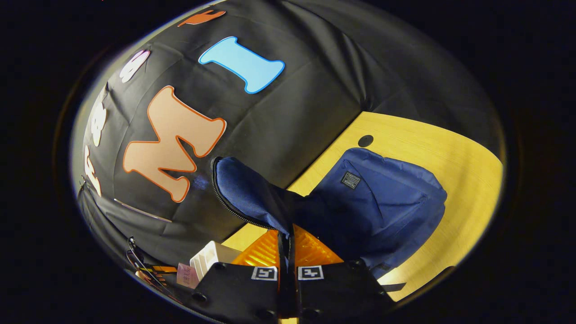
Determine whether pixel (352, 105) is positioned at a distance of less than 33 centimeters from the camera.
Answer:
no
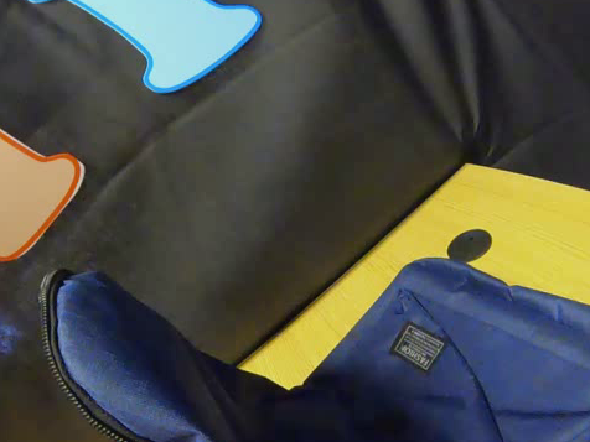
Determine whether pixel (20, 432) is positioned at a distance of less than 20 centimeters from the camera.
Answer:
no
